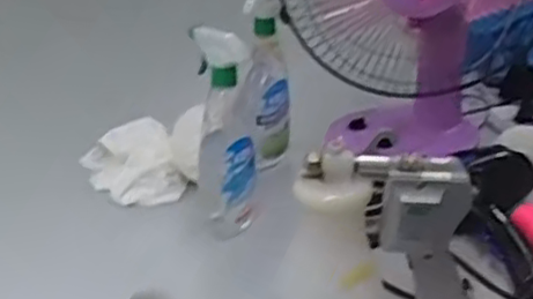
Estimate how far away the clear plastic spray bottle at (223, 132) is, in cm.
90.8
